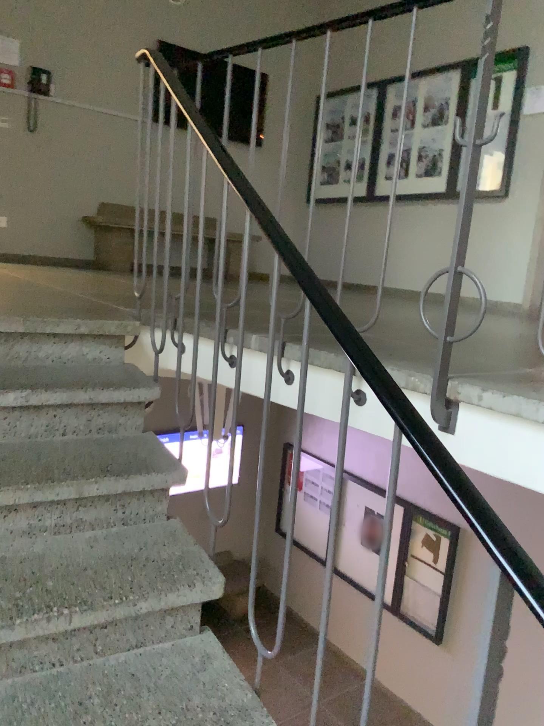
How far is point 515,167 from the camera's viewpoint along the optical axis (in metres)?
4.61

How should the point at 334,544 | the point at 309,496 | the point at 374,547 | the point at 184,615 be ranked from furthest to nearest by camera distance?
the point at 184,615 > the point at 309,496 > the point at 334,544 > the point at 374,547

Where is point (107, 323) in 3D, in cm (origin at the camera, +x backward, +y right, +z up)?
(-210, -57, 11)

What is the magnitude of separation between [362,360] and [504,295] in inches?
160

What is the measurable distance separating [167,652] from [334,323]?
0.85 meters

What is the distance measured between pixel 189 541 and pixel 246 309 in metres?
0.88

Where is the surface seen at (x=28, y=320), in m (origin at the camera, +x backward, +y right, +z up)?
(-2.05, -0.82, 0.12)

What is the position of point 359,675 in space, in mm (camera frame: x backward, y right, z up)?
(-1110, 163, -587)

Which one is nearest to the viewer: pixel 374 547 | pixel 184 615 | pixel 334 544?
pixel 374 547

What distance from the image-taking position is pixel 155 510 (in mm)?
1664

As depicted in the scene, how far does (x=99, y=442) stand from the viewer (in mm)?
1757

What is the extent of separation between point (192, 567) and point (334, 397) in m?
0.64

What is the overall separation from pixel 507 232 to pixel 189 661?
437 centimetres

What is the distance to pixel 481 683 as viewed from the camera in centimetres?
79

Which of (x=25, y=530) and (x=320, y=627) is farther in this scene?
(x=25, y=530)

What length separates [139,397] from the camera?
190 cm

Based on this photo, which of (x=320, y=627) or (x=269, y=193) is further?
(x=269, y=193)

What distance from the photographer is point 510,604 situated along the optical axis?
78 cm

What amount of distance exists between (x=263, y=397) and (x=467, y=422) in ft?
1.68

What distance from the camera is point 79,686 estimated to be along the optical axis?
1.27 meters

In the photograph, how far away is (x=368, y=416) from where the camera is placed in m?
1.72

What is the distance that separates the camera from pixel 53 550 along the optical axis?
148 cm
